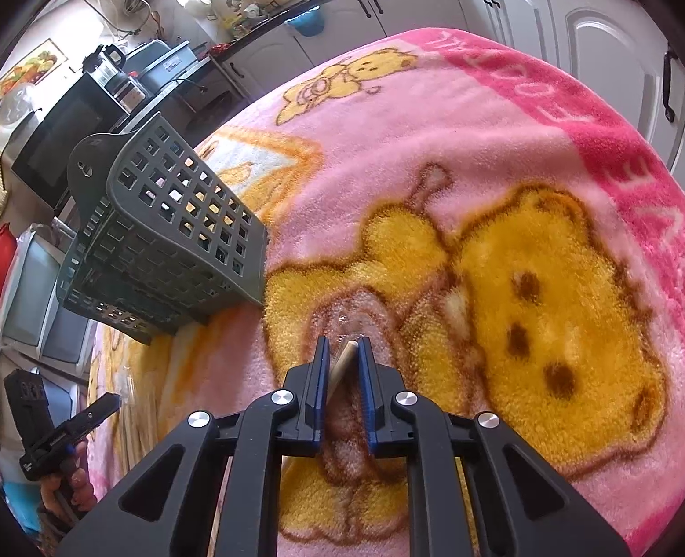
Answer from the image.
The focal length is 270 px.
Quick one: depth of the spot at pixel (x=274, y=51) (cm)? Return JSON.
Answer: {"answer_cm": 97.5}
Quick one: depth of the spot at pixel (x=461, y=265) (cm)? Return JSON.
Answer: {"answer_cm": 11.8}
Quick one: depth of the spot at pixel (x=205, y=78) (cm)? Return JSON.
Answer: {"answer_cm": 105.7}
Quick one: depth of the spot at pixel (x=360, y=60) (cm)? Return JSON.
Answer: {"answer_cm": 31.6}
